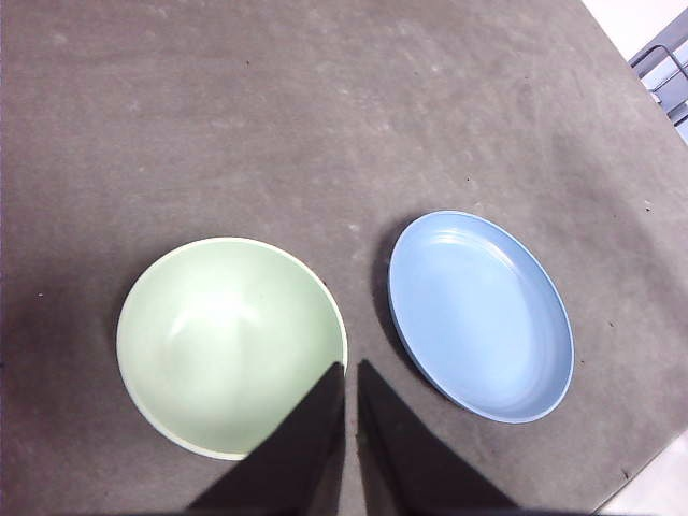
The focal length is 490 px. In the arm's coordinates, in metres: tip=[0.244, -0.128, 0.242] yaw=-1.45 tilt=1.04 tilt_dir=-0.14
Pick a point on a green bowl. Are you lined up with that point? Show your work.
Green bowl: at (230, 328)
Spot straight below the gripper: (203, 512)
Error right in the image ≈ -0.004 m
Error up in the image ≈ 0.112 m
Image right, in the arm's axes = (cos(yaw), sin(yaw)) = (cos(-1.45), sin(-1.45)) = (0.121, -0.993)
Image up, in the arm's axes = (-sin(yaw), cos(yaw)) = (0.993, 0.121)
Move = error right · image right + error up · image up = -0.004 · (0.121, -0.993) + 0.112 · (0.993, 0.121) = (0.111, 0.018) m
New position = tip + move = (0.244, -0.128) + (0.111, 0.018) = (0.355, -0.110) m
Distance to move = √(0.111² + 0.018²) = 0.112 m
Lined up (within 0.02 m)? 0.112 ≥ 0.02, so no
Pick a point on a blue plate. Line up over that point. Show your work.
Blue plate: at (481, 319)
Spot straight below the gripper: (203, 512)
Error right in the image ≈ 0.222 m
Error up in the image ≈ 0.171 m
Image right, in the arm's axes = (cos(yaw), sin(yaw)) = (cos(-1.45), sin(-1.45)) = (0.121, -0.993)
Image up, in the arm's axes = (-sin(yaw), cos(yaw)) = (0.993, 0.121)
Move = error right · image right + error up · image up = 0.222 · (0.121, -0.993) + 0.171 · (0.993, 0.121) = (0.197, -0.200) m
New position = tip + move = (0.244, -0.128) + (0.197, -0.200) = (0.441, -0.328) m
Distance to move = √(0.197² + (-0.200)²) = 0.281 m
Already lined up (within 0.02 m)? 0.281 ≥ 0.02, so no
